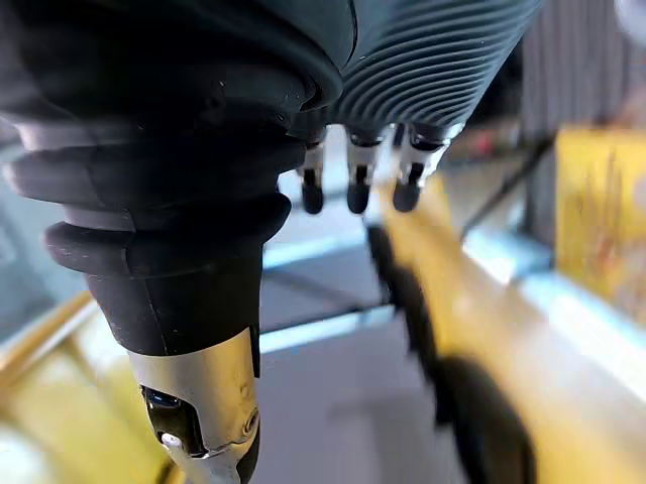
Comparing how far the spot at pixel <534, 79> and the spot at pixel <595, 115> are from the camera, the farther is the spot at pixel <534, 79>.
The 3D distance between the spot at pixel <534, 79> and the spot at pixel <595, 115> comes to 25.0 cm.
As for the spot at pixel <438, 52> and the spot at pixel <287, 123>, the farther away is the spot at pixel <438, 52>.
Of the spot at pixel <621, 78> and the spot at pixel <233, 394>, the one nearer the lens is the spot at pixel <233, 394>.
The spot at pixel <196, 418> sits 7.5 cm from the camera.
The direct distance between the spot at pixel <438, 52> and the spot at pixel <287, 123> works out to 5.3 cm.
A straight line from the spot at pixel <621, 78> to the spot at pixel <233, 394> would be 109.3 cm long.
